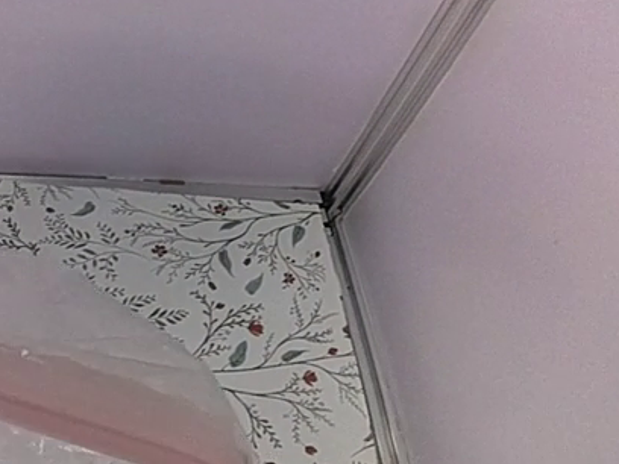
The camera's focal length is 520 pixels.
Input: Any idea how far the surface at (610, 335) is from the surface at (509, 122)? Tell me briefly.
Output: Somewhere around 0.205 metres.
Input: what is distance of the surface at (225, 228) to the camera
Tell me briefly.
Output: Estimated at 0.567 metres.
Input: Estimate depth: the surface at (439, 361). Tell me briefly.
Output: 0.506 metres or so.
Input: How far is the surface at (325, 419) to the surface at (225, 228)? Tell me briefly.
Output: About 0.232 metres.
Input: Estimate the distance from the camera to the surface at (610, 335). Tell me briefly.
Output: Depth: 0.335 metres.
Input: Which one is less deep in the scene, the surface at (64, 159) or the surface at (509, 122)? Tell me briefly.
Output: Should be the surface at (509, 122).
